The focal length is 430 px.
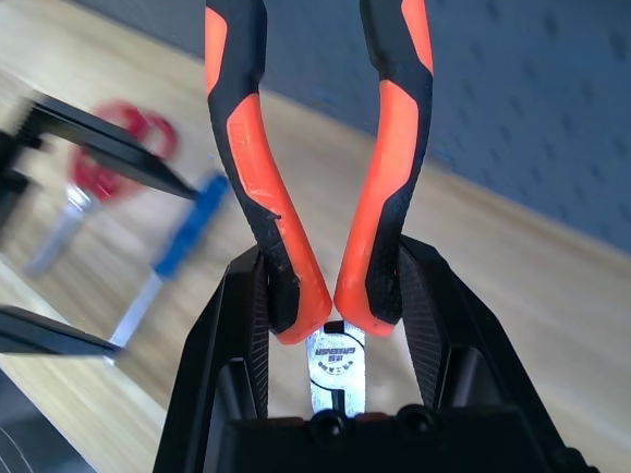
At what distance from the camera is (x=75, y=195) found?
1.131ft

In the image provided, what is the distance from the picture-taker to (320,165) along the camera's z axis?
32.6 centimetres

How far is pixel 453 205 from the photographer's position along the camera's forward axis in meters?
0.294

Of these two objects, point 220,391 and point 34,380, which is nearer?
point 220,391

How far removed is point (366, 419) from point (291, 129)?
302mm

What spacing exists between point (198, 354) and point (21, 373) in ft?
0.944

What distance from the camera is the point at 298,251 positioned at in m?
0.117

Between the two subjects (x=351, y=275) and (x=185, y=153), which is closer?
(x=351, y=275)

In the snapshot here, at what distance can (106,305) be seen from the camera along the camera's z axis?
308 mm

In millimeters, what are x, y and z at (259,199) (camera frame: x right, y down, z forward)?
(-15, -10, 115)

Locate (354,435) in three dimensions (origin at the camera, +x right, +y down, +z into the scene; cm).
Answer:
(0.6, 2.9, 6.2)

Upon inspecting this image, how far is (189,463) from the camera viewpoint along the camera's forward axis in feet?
0.221

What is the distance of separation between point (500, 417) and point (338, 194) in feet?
0.843

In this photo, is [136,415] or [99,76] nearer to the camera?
[136,415]

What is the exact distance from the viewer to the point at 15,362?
0.978 ft

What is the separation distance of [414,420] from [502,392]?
0.021m

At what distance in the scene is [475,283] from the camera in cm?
27.3

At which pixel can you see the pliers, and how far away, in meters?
[387, 155], 0.114 meters
